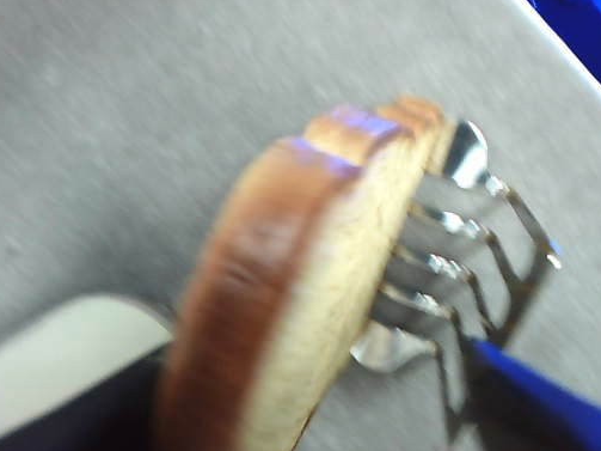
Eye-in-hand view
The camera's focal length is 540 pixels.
Find the depth of the bread at (288, 318). Use centimetres. No need to be exact. Tell me briefly. Answer: It's roughly 9 cm from the lens.
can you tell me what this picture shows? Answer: a blurry close-up of a slice of bread with a brown crust next to a shiny metal rack-like object on a grey surface, with dark and blue parts at the edges.
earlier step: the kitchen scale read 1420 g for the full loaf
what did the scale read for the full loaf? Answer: 1420 g
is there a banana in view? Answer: no, there isn't one
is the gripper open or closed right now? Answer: it looks open, with its two sides spread apart at the bottom of the view.
Measured from the camera, is the rack at (500, 255) farther than the spot at (177, 178)? Answer: no
Which sits closer to the camera, the spot at (349, 165) or the spot at (161, 20), in this frame? Tell me briefly. Answer: The spot at (349, 165) is closer.
How far do you reckon the bread at (288, 318) is from the rack at (500, 255)? Use centimetres. No need to be exact. Tell me briefly. Answer: I'd say 16 cm.
